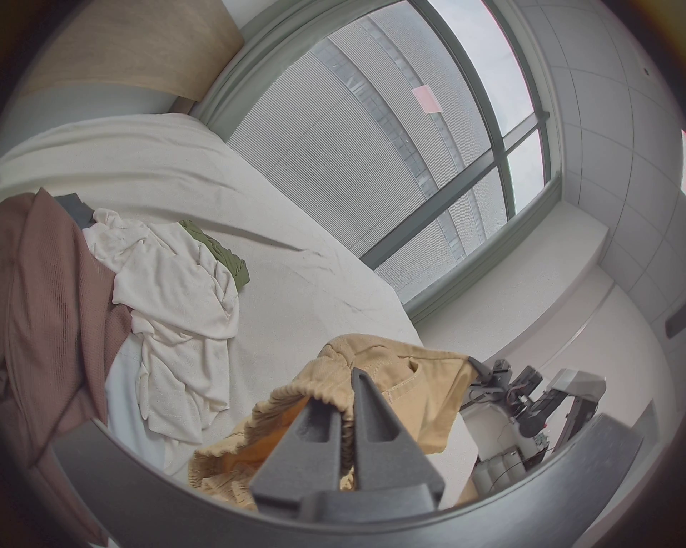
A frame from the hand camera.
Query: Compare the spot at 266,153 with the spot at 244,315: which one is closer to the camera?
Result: The spot at 244,315.
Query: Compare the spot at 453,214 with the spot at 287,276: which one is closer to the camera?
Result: The spot at 287,276.
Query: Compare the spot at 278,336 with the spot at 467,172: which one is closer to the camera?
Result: The spot at 278,336.
